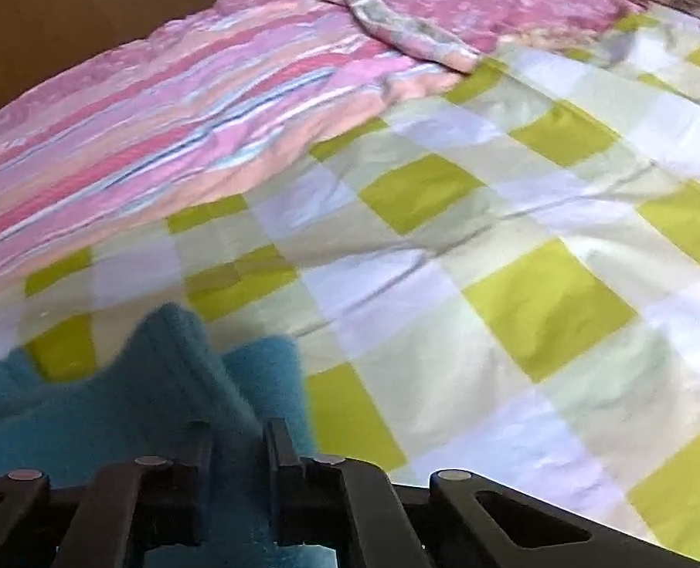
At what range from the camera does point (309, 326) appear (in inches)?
10.18

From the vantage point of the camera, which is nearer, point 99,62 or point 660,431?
point 660,431

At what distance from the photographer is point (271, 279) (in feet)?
0.941

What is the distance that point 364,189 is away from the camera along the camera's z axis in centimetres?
33.3

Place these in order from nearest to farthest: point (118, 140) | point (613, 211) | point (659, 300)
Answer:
point (659, 300)
point (613, 211)
point (118, 140)

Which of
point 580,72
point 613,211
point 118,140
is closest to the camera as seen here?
point 613,211

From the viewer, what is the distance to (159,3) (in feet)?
5.832

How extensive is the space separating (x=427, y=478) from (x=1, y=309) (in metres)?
0.301

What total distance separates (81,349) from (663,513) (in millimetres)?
272

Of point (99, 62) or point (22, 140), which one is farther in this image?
point (99, 62)

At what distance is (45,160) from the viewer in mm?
555

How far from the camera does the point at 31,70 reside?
1.693 meters

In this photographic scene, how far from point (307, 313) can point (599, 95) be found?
24.7 centimetres

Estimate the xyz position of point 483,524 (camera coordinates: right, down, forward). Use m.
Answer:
(0.019, 0.032, 0.073)

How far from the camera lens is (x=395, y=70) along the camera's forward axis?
46.8cm

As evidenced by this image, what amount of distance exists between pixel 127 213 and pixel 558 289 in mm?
303

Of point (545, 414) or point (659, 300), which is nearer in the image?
point (545, 414)

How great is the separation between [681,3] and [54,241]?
2.048 ft

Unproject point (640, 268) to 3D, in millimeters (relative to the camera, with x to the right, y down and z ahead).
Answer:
(132, -7, 237)

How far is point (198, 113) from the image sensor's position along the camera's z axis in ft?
1.705

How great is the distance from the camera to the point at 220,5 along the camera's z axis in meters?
0.897

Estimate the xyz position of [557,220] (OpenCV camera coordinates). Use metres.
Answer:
(0.103, -0.031, 0.270)
